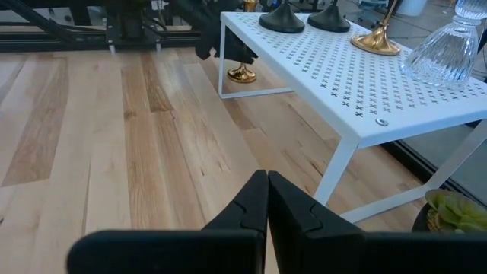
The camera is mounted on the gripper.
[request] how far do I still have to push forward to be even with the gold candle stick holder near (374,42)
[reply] The gold candle stick holder near (374,42): 25.2 cm.
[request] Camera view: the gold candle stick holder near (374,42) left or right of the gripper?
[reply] Right, judging by the image.
